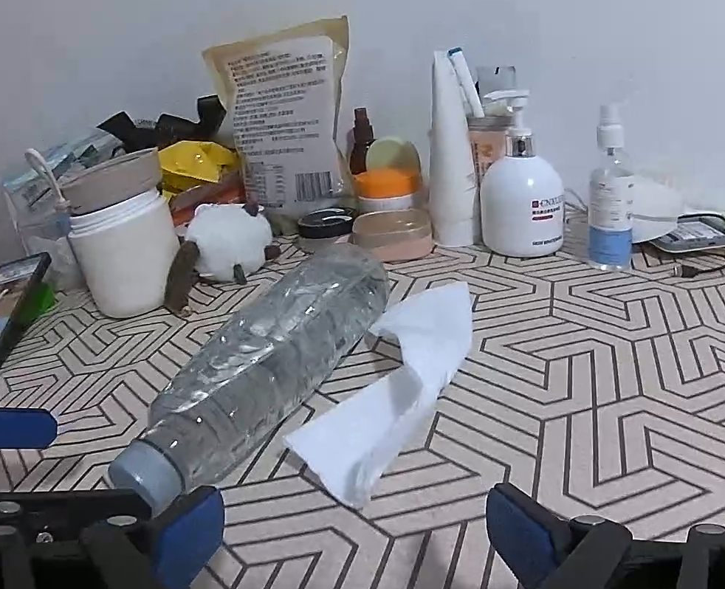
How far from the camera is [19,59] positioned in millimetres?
761

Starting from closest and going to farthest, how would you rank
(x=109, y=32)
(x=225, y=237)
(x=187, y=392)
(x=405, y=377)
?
(x=187, y=392)
(x=405, y=377)
(x=225, y=237)
(x=109, y=32)

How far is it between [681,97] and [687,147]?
0.06 m

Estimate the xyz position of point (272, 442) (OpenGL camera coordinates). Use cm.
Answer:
(-4.5, -7.4, -26.7)

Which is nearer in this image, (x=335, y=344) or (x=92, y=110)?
(x=335, y=344)

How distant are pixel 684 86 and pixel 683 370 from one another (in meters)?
0.41

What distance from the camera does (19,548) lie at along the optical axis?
69 millimetres

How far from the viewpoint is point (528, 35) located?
547 millimetres

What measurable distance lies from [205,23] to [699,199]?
65.0cm

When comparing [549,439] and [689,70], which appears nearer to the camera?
[549,439]

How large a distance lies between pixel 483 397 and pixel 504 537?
6.74 inches

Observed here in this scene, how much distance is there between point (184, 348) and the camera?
38.0 cm

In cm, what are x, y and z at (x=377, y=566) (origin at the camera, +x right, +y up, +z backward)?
(0.6, -10.3, -19.1)

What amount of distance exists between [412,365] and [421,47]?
0.45 m

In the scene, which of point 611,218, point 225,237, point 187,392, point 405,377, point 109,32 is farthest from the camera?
point 109,32

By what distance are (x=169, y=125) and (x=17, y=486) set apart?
21.45 inches

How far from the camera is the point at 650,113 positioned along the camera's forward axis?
53.8 cm

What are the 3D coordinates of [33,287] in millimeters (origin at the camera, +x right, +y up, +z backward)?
(-320, 17, -469)

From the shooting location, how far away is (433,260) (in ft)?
1.53

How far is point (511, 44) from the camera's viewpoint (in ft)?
1.83

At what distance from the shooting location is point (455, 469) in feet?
0.77

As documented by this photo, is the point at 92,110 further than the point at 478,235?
Yes

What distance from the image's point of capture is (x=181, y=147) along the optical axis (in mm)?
552
